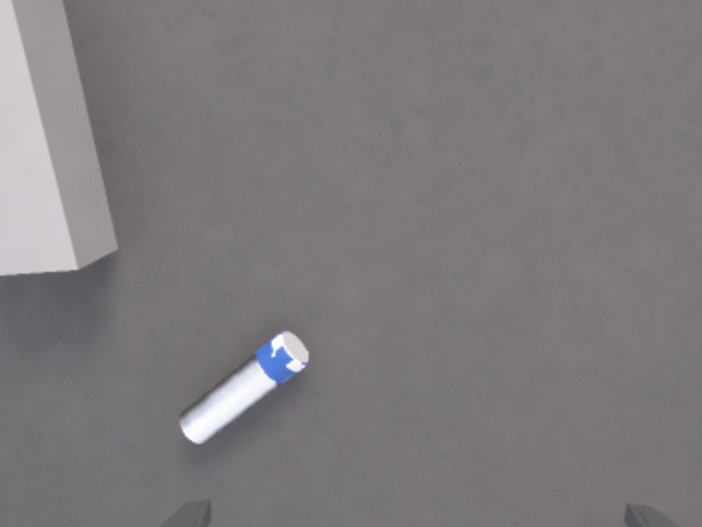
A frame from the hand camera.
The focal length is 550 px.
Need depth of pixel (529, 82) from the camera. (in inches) 6.5 in
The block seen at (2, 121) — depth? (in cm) 15.6 cm
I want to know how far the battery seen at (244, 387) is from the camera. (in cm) 18.5 cm
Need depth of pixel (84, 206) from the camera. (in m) 0.172 m
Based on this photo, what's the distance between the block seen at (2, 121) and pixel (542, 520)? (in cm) 22.5 cm
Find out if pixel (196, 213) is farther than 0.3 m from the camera no
